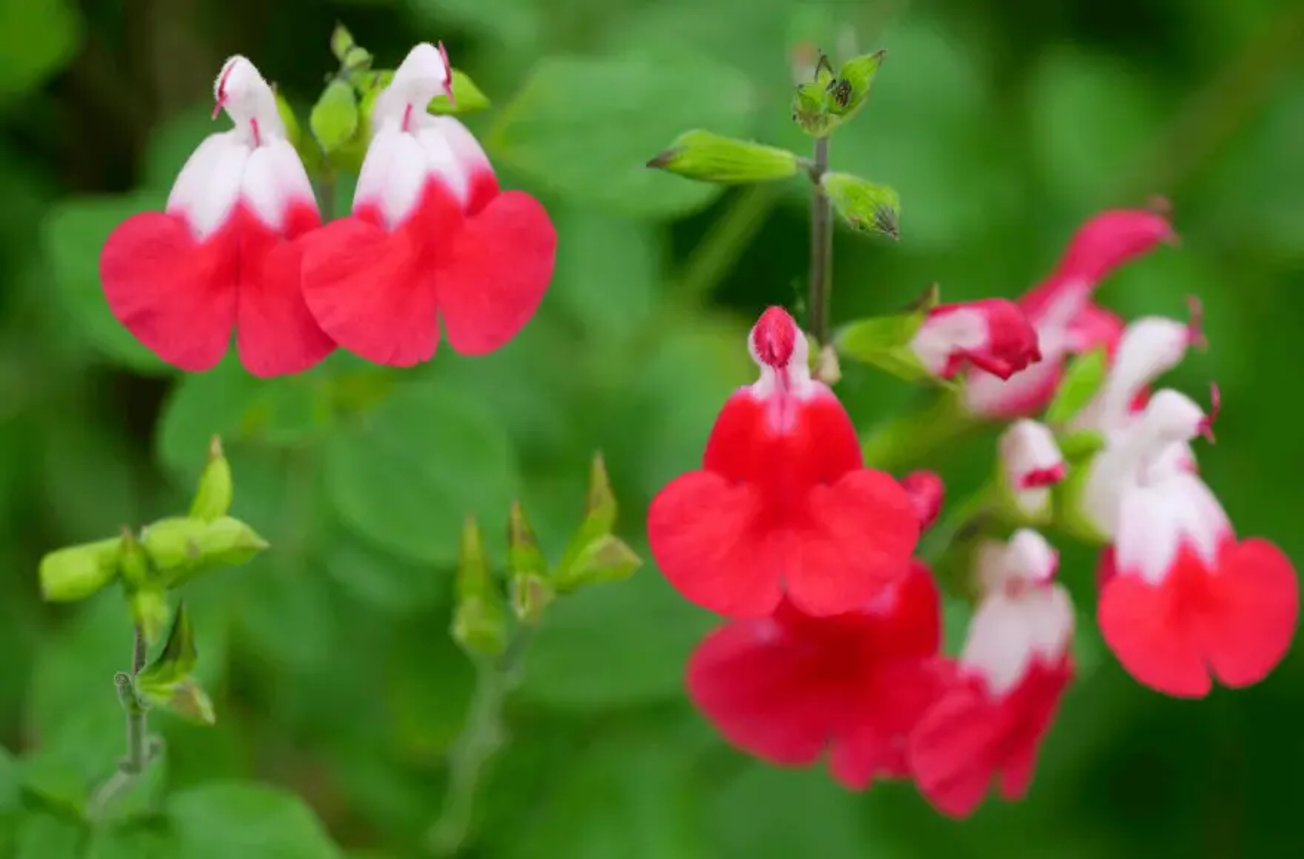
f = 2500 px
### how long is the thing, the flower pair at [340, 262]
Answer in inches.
about 1.4 inches

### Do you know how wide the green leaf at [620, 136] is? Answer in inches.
about 0.6 inches

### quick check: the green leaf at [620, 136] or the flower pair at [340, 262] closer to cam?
the flower pair

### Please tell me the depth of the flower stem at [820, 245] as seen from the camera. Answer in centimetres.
about 20.2 centimetres

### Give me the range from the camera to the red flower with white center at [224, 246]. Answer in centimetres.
about 19.9 centimetres

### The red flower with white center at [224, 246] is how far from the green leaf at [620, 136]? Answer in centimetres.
about 4.3 centimetres

